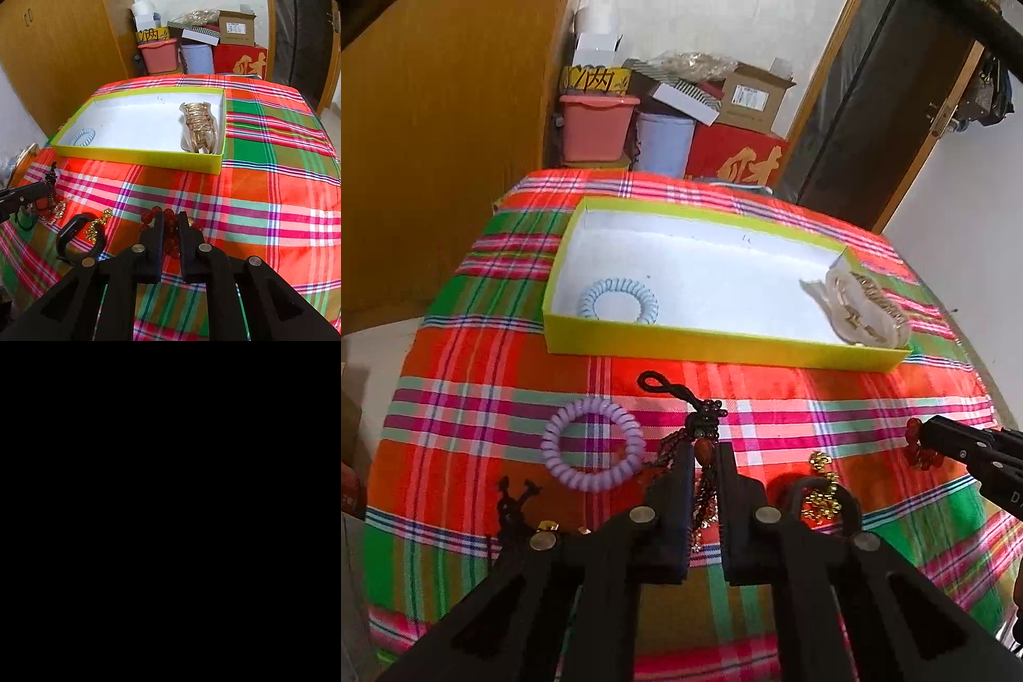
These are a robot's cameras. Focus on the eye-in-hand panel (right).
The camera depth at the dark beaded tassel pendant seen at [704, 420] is 13.5 centimeters.
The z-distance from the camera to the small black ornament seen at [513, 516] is 11.5 centimeters.
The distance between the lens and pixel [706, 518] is 11.9 centimeters.
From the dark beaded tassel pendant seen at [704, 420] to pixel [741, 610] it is 9.9 centimeters.
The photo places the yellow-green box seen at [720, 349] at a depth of 19.5 centimeters.
